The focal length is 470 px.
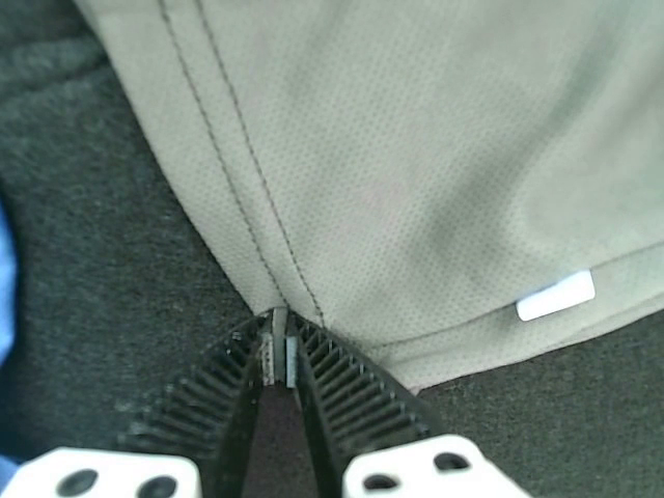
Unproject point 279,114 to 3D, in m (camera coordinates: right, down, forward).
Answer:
(-0.013, -0.039, 0.145)

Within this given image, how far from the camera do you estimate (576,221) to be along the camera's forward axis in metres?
0.158

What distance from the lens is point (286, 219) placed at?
15.3 centimetres

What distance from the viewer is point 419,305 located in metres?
0.166

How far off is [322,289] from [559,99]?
9.7 cm

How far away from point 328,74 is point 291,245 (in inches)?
2.15

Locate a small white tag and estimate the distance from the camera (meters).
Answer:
[556, 295], 0.165 meters

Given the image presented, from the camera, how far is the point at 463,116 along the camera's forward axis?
0.498 feet

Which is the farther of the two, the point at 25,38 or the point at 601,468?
the point at 601,468

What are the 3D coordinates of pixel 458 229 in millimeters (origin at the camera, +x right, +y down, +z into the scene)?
(46, -4, 159)

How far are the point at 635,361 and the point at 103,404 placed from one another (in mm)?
184

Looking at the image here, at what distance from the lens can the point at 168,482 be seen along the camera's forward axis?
78mm

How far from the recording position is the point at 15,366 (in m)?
0.153

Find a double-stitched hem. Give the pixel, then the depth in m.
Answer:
(239, 177), 0.149 m

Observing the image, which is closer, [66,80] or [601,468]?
[66,80]

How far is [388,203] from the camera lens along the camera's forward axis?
6.19 inches

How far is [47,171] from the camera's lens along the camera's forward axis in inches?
5.32

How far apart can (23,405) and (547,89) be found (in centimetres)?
19.9
